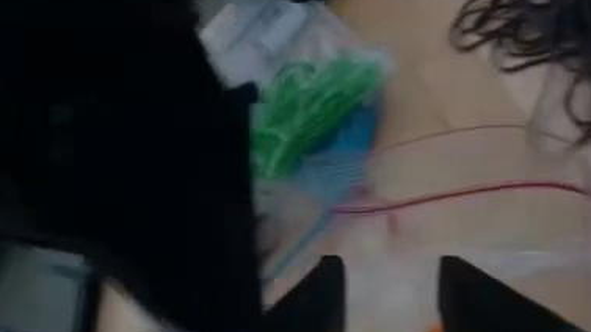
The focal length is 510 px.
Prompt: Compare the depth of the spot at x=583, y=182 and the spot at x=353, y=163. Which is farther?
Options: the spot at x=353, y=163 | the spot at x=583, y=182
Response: the spot at x=353, y=163

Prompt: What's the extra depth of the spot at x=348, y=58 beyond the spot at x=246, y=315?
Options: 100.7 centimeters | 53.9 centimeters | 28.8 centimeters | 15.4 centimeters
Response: 28.8 centimeters

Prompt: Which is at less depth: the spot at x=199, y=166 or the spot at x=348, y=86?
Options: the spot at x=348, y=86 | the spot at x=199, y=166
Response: the spot at x=199, y=166

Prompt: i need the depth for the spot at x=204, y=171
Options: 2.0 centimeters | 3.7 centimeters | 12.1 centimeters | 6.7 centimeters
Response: 12.1 centimeters

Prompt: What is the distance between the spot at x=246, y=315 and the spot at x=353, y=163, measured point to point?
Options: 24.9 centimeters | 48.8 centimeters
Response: 24.9 centimeters

